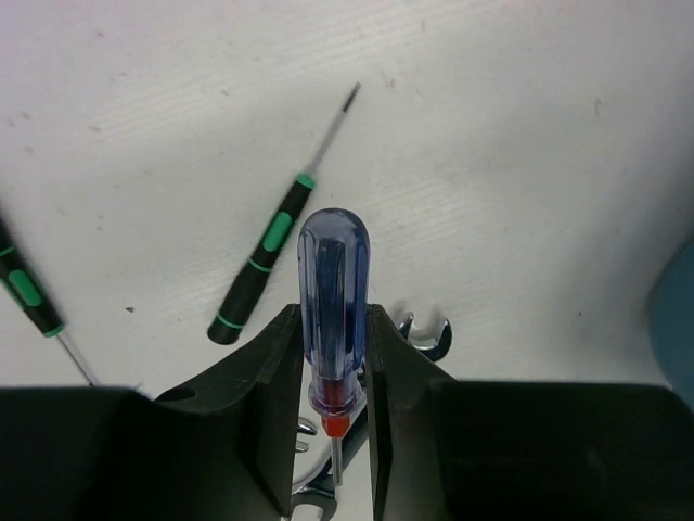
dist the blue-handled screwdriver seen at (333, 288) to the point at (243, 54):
13 cm
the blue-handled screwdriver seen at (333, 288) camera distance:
11 cm
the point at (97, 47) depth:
18 cm
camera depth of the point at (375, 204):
21 cm
